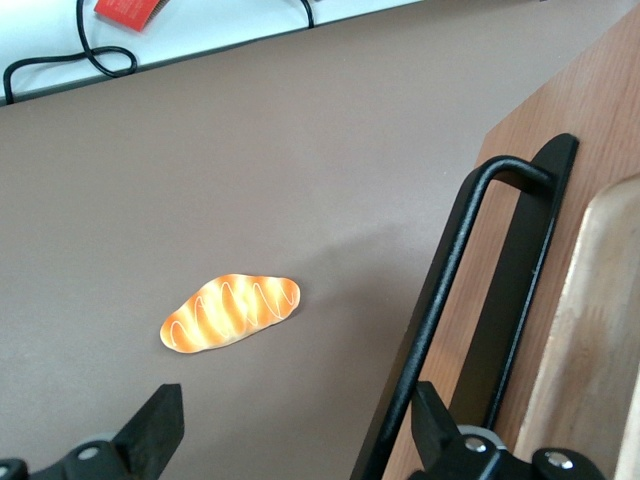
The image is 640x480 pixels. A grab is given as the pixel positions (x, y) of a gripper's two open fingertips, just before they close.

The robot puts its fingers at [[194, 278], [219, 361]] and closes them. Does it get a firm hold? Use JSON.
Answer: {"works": true}

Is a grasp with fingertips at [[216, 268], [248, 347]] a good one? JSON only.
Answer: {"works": true}

